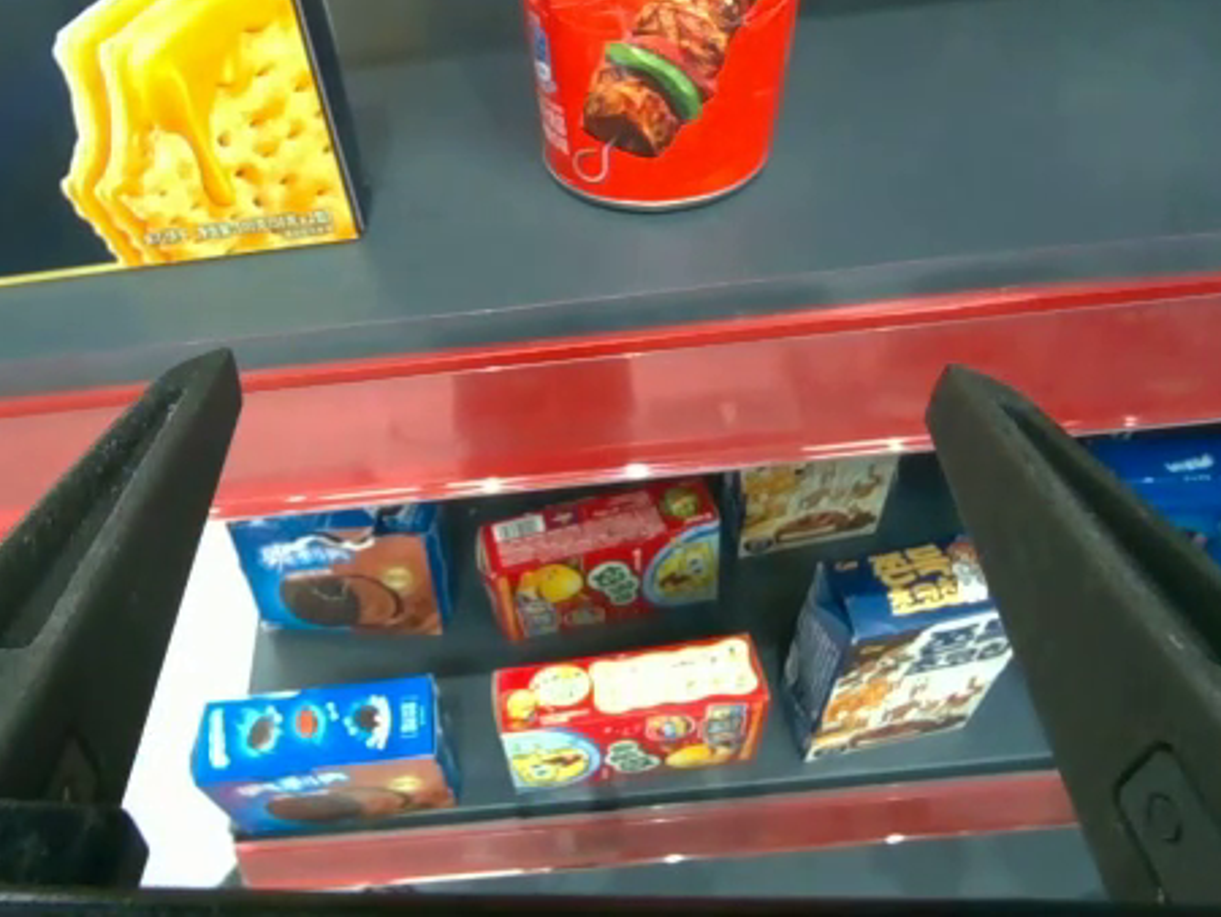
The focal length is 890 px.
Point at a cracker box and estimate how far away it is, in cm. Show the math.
Location: (617, 714)
Endpoints: (501, 733), (767, 694)
Size in pixels = √((767 - 501)² + (733 - 694)²) = 269 px
Actual size ≈ 14.2 cm
Distance from the camera = focal length · actual size / size in pixels = 890 · 14.2 / 269 = 47.0 cm
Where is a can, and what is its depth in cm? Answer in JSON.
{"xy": [660, 17], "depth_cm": 20.4}
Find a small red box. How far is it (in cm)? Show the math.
Location: (606, 560)
Endpoints: (486, 585), (716, 533)
Size in pixels = √((716 - 486)² + (585 - 533)²) = 236 px
Actual size ≈ 14.2 cm
Distance from the camera = focal length · actual size / size in pixels = 890 · 14.2 / 236 = 53.6 cm
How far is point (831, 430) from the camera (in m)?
0.233
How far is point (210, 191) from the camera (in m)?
0.238
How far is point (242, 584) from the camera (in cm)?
63.1
